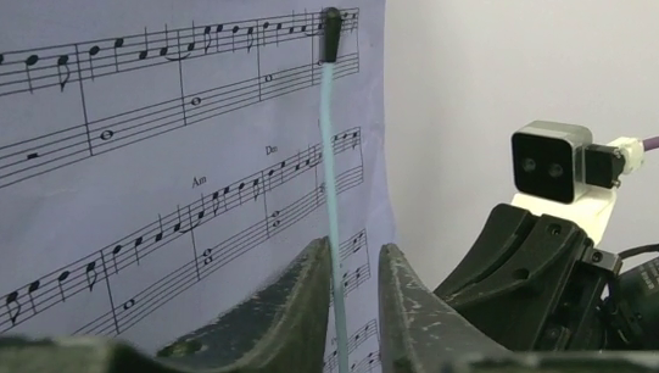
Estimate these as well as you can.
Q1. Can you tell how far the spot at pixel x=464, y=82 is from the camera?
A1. approximately 62.1 centimeters

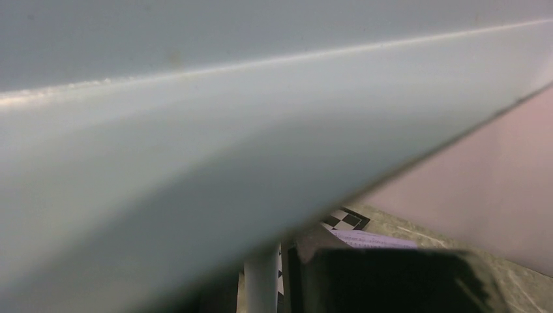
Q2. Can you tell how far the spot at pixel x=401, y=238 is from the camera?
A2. approximately 64.1 centimeters

